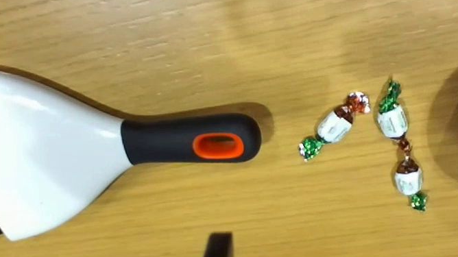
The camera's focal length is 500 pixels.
need width of the black handle
Use centimetres.
3.2 cm
Guess the length of the black handle. Use centimetres.
10.1 cm
If I'm looking through this camera, how far away is the black handle in centimetres?
36.1 cm
